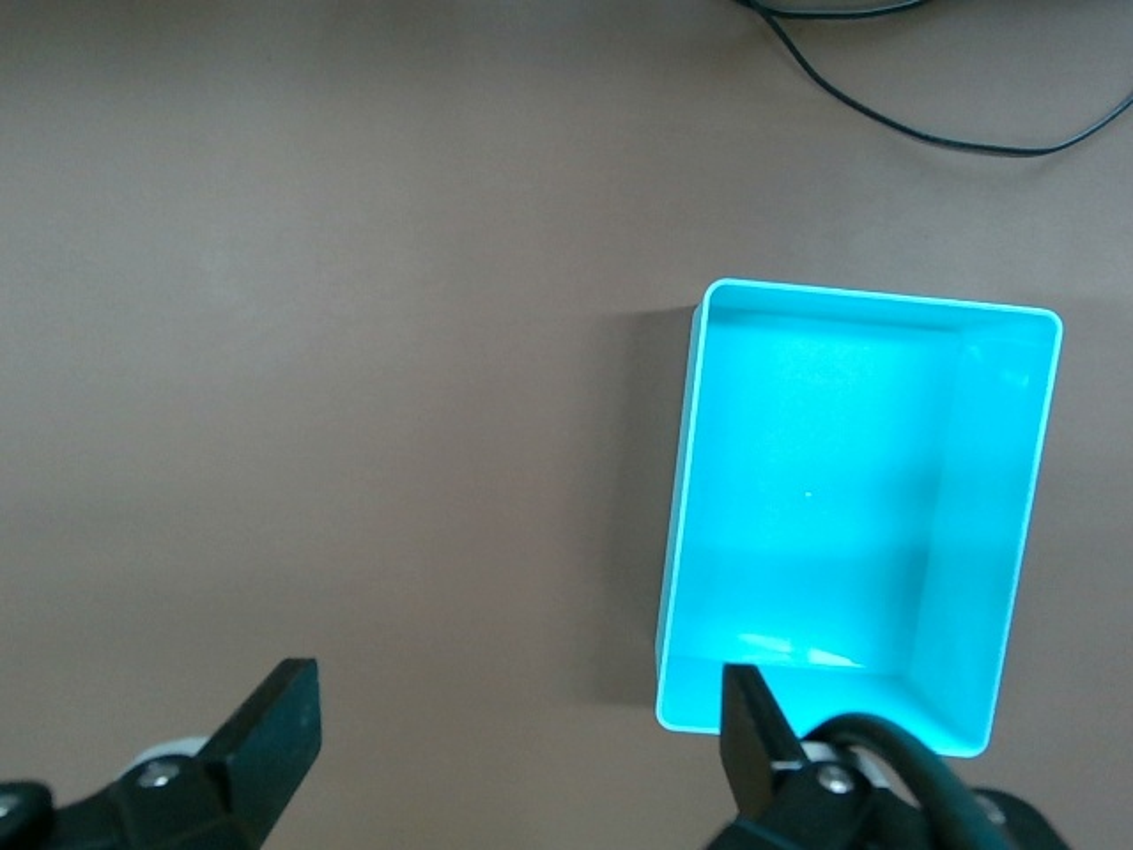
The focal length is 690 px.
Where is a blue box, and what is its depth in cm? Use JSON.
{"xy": [863, 429], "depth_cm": 55.7}
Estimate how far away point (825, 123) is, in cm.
52.9
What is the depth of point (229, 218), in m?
0.543
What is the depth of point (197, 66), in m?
0.529
